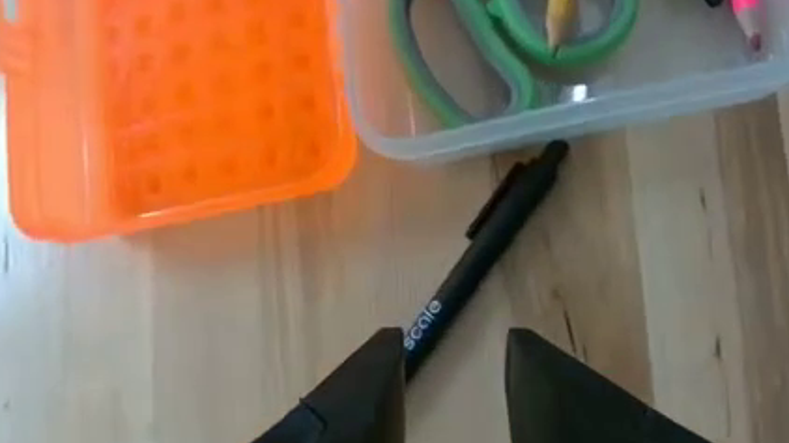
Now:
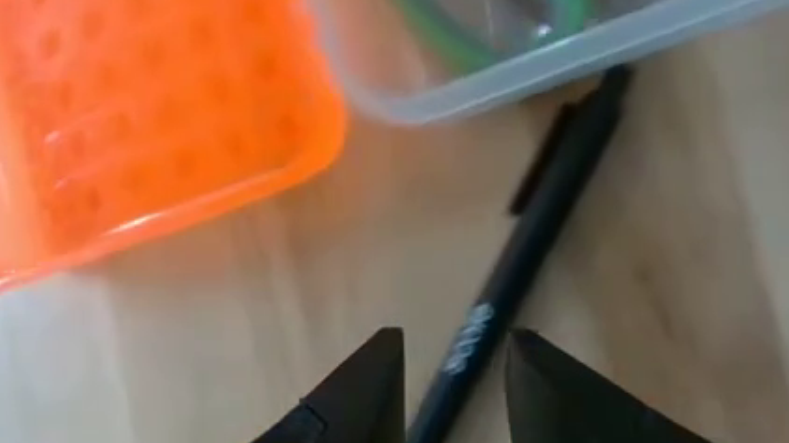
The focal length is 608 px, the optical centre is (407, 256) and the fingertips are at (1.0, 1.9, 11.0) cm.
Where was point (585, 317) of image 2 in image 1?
[510, 319]
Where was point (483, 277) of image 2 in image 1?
[440, 281]
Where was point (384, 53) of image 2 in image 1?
[391, 106]
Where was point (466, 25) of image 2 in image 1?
[454, 94]
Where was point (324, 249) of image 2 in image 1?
[325, 244]
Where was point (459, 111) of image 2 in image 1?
[439, 153]
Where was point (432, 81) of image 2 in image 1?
[423, 130]
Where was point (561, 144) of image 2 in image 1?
[510, 191]
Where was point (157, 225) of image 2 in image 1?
[202, 210]
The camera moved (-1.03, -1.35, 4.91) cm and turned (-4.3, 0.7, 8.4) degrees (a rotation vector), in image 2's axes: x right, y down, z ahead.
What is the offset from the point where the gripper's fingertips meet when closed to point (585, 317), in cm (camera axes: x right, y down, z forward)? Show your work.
Same point in image 1: (510, 319)
Lens distortion: small
With the camera's turn undone = (510, 319) rotated by (4.3, -0.7, -8.4) degrees = (507, 258)
Shift in x = 507 - 585 = -78 px
Pixels from centre = 507 - 407 = 100 px
Depth = (focal length × move right - pixels from centre × move ahead) / shift = (608 × (-1.03) - 100 × 4.91) / (-78) = (-626.24 - 491) / (-78) = -1117.24 / (-78) = 14.3 cm
Right of the camera = (x - centre x) × depth / focal length = (585 - 407) × 14.3 / 608 = 4.2 cm
Down from the camera = (y - centre y) × depth / focal length = (317 - 256) × 14.3 / 608 = 1.4 cm
Offset = (right, down, depth) - fingertips = (4.2, 1.4, 14.3) - (1.0, 1.9, 11.0) = (3.2, -0.5, 3.3) cm
Between the fingers? no
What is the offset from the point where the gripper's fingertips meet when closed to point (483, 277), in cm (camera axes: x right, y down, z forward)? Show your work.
Same point in image 1: (440, 281)
Lens distortion: small
With the camera's turn undone = (440, 281) rotated by (4.3, -0.7, -8.4) degrees = (433, 231)
Shift in x = 433 - 483 = -50 px
Pixels from centre = 433 - 407 = 26 px
Depth = (focal length × move right - pixels from centre × move ahead) / shift = (608 × (-1.03) - 26 × 4.91) / (-50) = (-626.24 - 127.66) / (-50) = -753.9 / (-50) = 15.1 cm
Right of the camera = (x - centre x) × depth / focal length = (483 - 407) × 15.1 / 608 = 1.9 cm
Down from the camera = (y - centre y) × depth / focal length = (277 - 256) × 15.1 / 608 = 0.5 cm
Offset = (right, down, depth) - fingertips = (1.9, 0.5, 15.1) - (1.0, 1.9, 11.0) = (0.9, -1.4, 4.1) cm
Between the fingers? no
